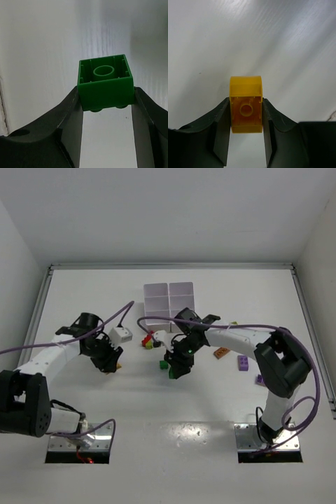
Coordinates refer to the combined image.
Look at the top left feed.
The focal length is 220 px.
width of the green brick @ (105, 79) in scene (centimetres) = 3
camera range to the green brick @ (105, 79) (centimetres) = 13
